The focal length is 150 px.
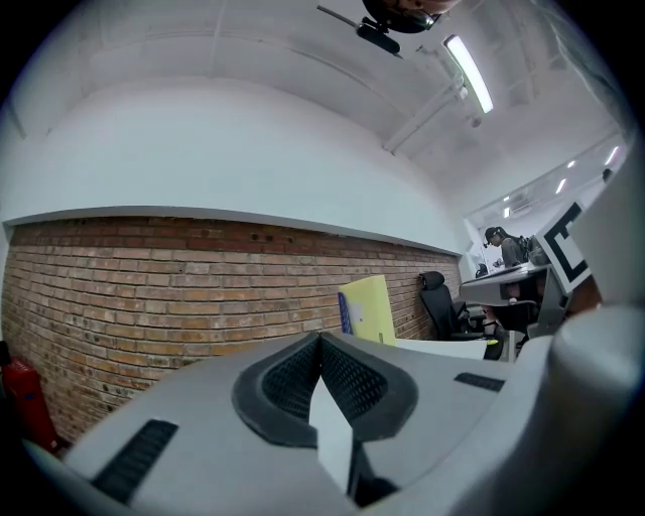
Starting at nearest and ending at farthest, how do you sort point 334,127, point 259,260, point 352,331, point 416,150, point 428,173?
1. point 352,331
2. point 259,260
3. point 334,127
4. point 416,150
5. point 428,173

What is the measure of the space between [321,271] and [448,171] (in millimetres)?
3710

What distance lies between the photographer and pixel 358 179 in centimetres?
109.2

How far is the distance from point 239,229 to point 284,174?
0.384m

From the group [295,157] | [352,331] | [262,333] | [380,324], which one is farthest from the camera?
[295,157]

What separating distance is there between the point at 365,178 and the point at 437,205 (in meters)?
1.875

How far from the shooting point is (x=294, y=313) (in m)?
0.715

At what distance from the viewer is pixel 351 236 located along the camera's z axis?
1.052 metres

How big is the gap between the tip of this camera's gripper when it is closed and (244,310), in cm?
63.5

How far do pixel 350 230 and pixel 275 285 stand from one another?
535mm

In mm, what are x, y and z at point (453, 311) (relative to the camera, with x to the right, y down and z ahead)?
(1166, 468, 1046)

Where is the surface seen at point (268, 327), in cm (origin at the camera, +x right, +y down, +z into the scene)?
(-23.6, 31.2, 64.0)

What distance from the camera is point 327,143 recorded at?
1.069 metres

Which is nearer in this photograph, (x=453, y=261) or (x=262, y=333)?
(x=262, y=333)

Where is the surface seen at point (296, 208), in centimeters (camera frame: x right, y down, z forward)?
(-11.8, -25.6, 73.9)

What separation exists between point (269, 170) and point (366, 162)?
992 mm

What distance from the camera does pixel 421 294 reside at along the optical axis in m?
1.163

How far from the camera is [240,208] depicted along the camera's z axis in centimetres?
59.9

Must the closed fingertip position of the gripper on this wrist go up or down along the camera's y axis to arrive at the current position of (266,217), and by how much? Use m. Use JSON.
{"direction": "up", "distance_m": 0.247}

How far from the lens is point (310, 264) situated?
83.9 centimetres

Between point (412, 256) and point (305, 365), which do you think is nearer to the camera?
point (305, 365)

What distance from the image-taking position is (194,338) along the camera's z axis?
18.77 inches

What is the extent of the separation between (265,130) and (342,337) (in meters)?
1.212

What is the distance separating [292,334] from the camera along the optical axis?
2.232 ft

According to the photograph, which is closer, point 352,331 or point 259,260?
point 352,331

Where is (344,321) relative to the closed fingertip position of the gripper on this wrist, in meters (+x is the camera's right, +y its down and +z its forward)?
(0.078, 0.176, 0.412)

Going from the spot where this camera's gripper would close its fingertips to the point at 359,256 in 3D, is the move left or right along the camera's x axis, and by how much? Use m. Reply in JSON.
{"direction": "right", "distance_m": 0.263}
